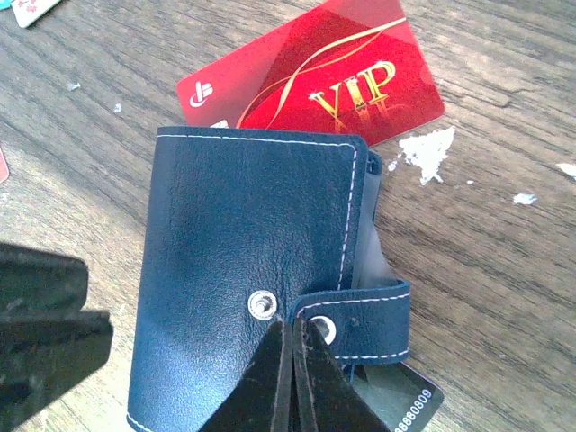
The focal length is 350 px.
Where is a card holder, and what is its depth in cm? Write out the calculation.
Location: (261, 229)
Edge pixels: (141, 277), (409, 292)
Apparent size = √((409 - 141)² + (292 - 277)²) = 268 px
Physical size ≈ 8.6 cm
Depth = focal length · physical size / apparent size = 350 · 8.6 / 268 = 11.2 cm
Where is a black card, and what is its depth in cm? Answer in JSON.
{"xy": [402, 396], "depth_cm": 11.0}
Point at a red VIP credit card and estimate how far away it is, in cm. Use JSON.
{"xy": [343, 69], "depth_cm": 12.0}
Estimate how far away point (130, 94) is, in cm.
14.5
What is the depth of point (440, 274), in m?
0.11
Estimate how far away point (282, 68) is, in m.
0.13
